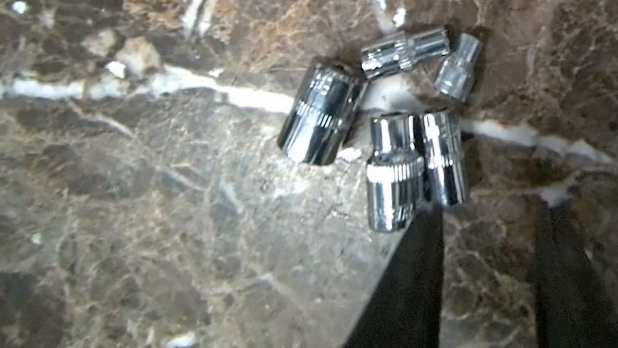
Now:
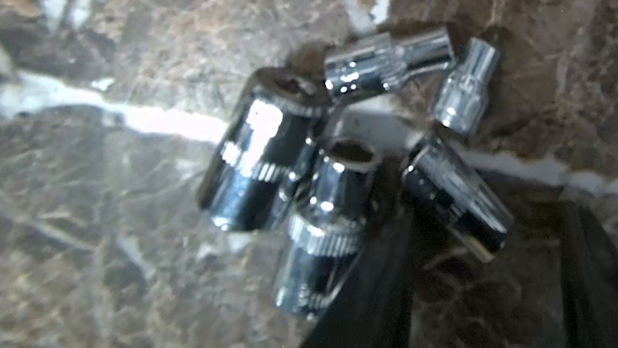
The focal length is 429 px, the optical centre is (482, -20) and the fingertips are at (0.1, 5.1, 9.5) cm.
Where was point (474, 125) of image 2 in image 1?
[465, 95]
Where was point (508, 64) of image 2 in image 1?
[491, 54]
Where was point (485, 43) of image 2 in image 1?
[472, 37]
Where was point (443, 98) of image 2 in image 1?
[442, 74]
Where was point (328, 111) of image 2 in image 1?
[363, 82]
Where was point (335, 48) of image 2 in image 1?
[368, 42]
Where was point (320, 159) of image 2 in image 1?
[358, 115]
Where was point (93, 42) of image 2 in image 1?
[211, 44]
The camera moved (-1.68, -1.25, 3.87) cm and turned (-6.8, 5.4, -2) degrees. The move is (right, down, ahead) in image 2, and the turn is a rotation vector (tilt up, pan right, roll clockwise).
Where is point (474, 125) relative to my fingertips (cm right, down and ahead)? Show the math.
Same point in image 1: (465, 95)
Lens distortion: small
With the camera's turn undone = (465, 95) rotated by (6.8, -5.4, 2) degrees = (422, 41)
Parallax in y = 41 - 125 = -84 px
Pixels from centre = 41 - (-20) = 61 px
Depth = (focal length × move down - pixels from centre × move ahead) / parallax = (429 × (-1.25) - 61 × 3.87) / (-84) = (-536.25 - 236.07) / (-84) = -772.32 / (-84) = 9.2 cm
Right of the camera ≈ -0.2 cm
Down from the camera ≈ 2.9 cm
Offset = (right, down, depth) - fingertips = (-0.2, 2.9, 9.2) - (0.1, 5.1, 9.5) = (-0.3, -2.2, -0.3) cm
Between the fingers? no
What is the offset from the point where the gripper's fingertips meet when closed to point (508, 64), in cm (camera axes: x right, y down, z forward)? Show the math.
Same point in image 1: (491, 54)
Lens distortion: small
With the camera's turn undone = (491, 54) rotated by (6.8, -5.4, 2) degrees = (449, 2)
Parallax in y = 2 - 64 = -62 px
Pixels from centre = 2 - (-20) = 22 px
Depth = (focal length × move down - pixels from centre × move ahead) / parallax = (429 × (-1.25) - 22 × 3.87) / (-62) = (-536.25 - 85.14) / (-62) = -621.39 / (-62) = 10.0 cm
Right of the camera ≈ 0.6 cm
Down from the camera ≈ 1.8 cm
Offset = (right, down, depth) - fingertips = (0.6, 1.8, 10.0) - (0.1, 5.1, 9.5) = (0.5, -3.3, 0.5) cm
Between the fingers? no
